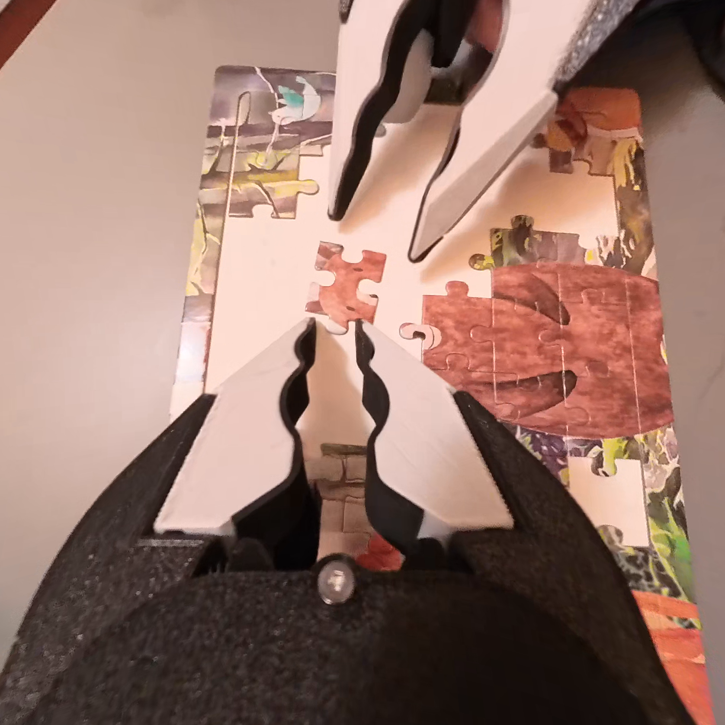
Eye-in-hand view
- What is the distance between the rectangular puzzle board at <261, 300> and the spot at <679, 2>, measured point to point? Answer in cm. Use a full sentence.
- The real-world distance between the rectangular puzzle board at <261, 300> and the spot at <679, 2> is approximately 27.9 cm.
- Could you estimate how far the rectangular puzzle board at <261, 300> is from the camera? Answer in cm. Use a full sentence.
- From the viewpoint of this photo, the rectangular puzzle board at <261, 300> is 15.4 cm away.
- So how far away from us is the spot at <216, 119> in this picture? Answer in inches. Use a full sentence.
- The distance between the lens and the spot at <216, 119> is 6.5 in.
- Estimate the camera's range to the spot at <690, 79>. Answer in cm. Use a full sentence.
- The distance between the lens and the spot at <690, 79> is 19.1 cm.
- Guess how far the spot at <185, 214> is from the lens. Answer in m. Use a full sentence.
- The spot at <185, 214> is at a depth of 0.157 m.
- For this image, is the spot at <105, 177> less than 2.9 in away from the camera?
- no
